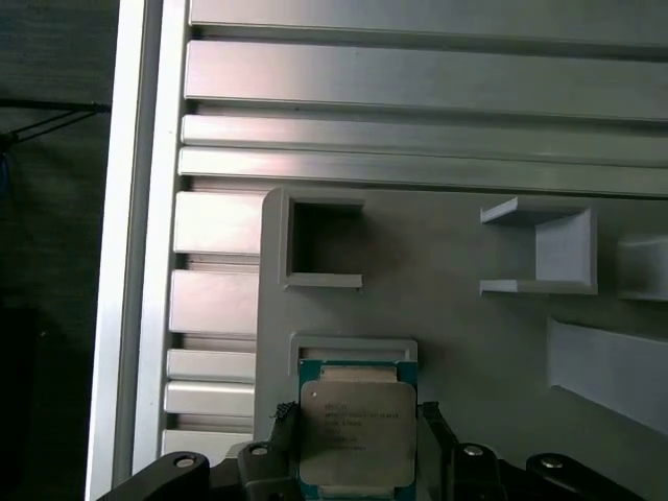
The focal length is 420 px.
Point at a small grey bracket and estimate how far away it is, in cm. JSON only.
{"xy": [314, 216], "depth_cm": 19.8}
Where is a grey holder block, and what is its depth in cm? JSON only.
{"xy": [562, 230], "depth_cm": 18.0}
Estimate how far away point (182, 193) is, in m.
0.210
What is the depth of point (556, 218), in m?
0.182
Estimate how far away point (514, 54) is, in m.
0.218
